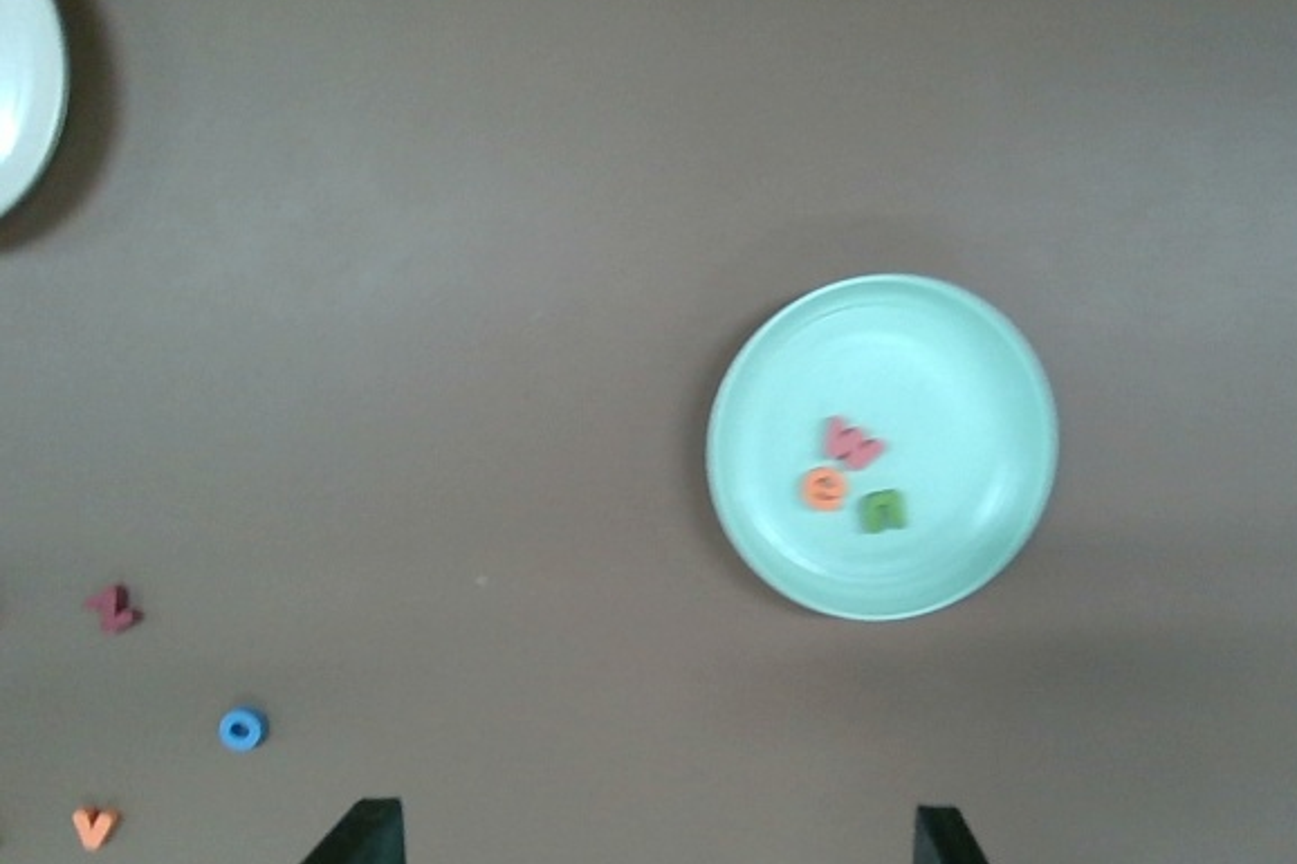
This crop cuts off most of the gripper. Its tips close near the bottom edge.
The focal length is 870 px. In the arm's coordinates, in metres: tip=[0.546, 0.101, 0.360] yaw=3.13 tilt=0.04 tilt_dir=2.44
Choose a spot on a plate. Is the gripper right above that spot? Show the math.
Plate: at (885, 416)
Going straight down, the gripper lands at: (678, 521)
Gap right in the picture ~ 0.122 m
Gap up in the picture ~ 0.061 m
Picture right, in the arm's axes = (cos(yaw), sin(yaw)) = (cos(3.13), sin(3.13)) = (-1.000, 0.012)
Picture up, in the arm's axes = (-sin(yaw), cos(yaw)) = (-0.012, -1.000)
Move = gap right * picture right + gap up * picture up = 0.122 * (-1.000, 0.012) + 0.061 * (-0.012, -1.000) = (-0.123, -0.060) m
Target = tip + move = (0.546, 0.101) + (-0.123, -0.060) = (0.423, 0.041) m
Distance to move = sqrt((-0.123)**2 + (-0.060)**2) = 0.137 m
Lined up (within 0.02 m)? 0.137 >= 0.02, so no
